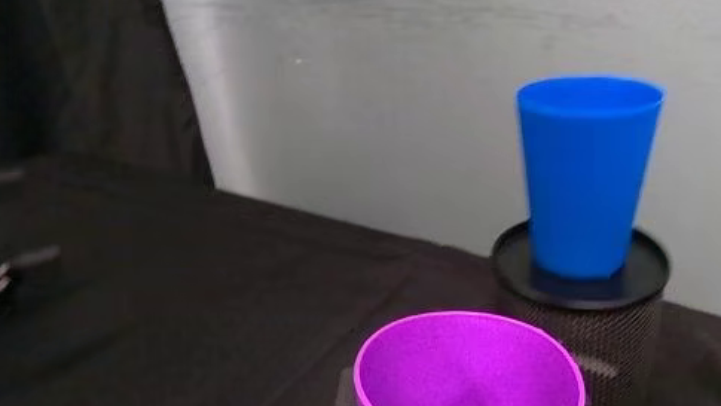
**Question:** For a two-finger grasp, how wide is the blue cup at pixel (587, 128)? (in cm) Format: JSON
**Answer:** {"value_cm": 4.9}

